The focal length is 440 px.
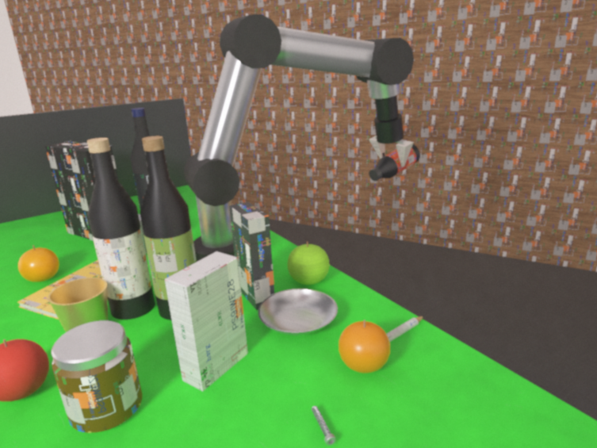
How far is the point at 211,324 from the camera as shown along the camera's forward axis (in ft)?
1.885

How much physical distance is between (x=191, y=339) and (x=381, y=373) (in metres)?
0.260

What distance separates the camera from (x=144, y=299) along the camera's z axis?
0.758m

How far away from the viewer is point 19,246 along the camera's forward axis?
3.515 ft

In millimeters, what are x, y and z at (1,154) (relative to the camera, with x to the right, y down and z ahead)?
(-803, -189, 1190)

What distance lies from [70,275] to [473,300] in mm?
2177

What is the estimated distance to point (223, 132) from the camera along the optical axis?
856 millimetres

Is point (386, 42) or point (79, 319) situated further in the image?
point (386, 42)

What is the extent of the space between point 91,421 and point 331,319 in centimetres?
35.4

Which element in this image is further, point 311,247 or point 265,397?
point 311,247

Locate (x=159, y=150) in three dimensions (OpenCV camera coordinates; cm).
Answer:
(-21.0, -11.2, 66.7)

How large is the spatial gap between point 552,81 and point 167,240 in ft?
8.446

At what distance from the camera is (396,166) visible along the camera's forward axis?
3.454 feet

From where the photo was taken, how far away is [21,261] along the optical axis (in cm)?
86.6

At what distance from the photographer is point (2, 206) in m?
1.226

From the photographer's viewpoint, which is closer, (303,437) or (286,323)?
(303,437)

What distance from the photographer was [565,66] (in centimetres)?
244.8
